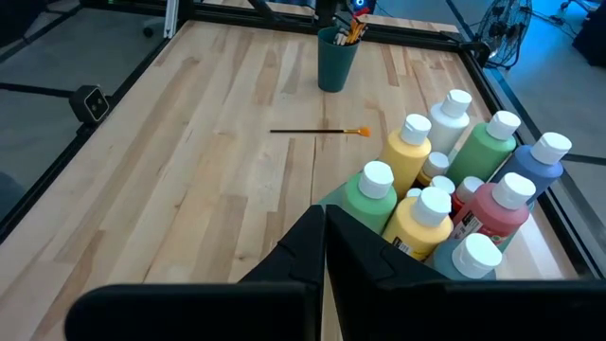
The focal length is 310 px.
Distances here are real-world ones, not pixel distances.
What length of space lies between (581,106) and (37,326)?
3181 millimetres

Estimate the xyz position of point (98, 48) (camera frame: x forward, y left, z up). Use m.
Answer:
(2.207, 1.473, 0.860)

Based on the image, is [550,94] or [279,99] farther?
[550,94]

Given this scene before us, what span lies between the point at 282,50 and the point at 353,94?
221mm

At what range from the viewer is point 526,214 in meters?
0.277

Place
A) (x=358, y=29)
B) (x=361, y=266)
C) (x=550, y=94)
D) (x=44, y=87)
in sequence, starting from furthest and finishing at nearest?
1. (x=550, y=94)
2. (x=44, y=87)
3. (x=358, y=29)
4. (x=361, y=266)

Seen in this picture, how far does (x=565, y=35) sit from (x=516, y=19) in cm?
137.7

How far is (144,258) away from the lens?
365 mm

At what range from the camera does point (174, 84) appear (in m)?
0.602

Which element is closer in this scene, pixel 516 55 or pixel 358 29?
pixel 358 29

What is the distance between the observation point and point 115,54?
2.178m

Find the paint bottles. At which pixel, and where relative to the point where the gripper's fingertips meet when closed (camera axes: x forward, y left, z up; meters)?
[445,205], offset (0.139, -0.106, -0.012)

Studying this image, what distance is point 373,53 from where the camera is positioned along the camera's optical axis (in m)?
0.763

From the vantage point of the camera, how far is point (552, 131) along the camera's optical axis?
2055 mm

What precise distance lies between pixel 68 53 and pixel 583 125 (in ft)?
11.984

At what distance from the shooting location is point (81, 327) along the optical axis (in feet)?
0.111

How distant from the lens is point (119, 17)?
2.562 m

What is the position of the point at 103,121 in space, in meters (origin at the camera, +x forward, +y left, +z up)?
(0.515, 0.335, 0.077)
